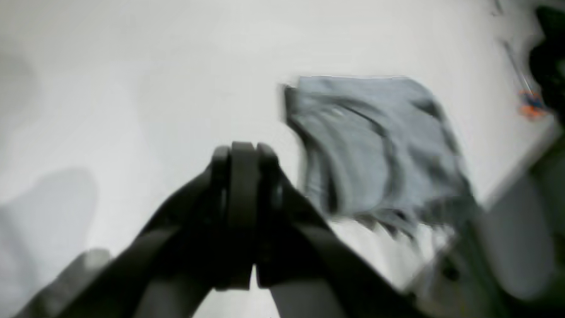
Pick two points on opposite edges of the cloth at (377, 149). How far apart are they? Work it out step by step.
Physical size ≈ 20.0 cm
Opposite edges: (361, 78), (397, 230)
Apparent size = sqrt((397 - 361)^2 + (230 - 78)^2) = 156 px
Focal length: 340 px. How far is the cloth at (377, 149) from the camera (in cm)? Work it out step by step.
Depth = focal length * physical size / apparent size = 340 * 20.0 / 156 = 43.6 cm
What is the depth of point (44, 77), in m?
0.244
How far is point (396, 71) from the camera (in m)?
0.495
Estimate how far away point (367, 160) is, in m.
0.403
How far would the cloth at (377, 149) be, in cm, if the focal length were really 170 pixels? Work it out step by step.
Depth = focal length * physical size / apparent size = 170 * 20.0 / 156 = 21.8 cm
